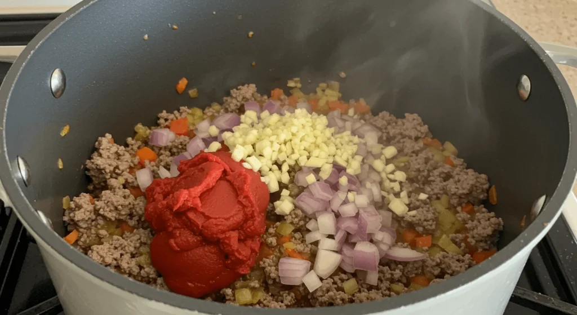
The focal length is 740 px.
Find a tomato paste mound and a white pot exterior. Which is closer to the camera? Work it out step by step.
Tomato paste mound: pixel (206, 222), depth ~ 42.7 cm
White pot exterior: pixel (127, 303), depth ~ 32.7 cm
Compare the depths: 32.7 < 42.7
Answer: white pot exterior
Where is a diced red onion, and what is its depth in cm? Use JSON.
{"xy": [404, 254], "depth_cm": 45.3}
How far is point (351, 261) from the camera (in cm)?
45.4
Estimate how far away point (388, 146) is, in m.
0.521
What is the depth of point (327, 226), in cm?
46.5
